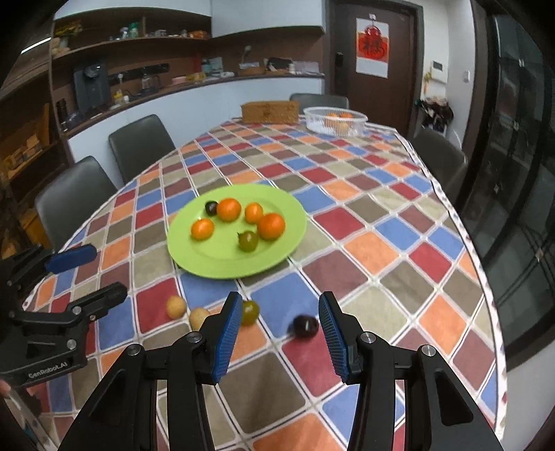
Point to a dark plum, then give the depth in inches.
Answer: (305, 325), 7.9 in
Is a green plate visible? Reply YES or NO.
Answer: YES
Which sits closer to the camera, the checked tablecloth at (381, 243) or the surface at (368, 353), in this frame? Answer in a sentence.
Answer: It looks like the surface at (368, 353) is nearer.
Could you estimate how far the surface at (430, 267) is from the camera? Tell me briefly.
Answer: About 10.6 in from the camera.
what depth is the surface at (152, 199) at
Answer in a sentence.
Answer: Its depth is about 17.0 in.
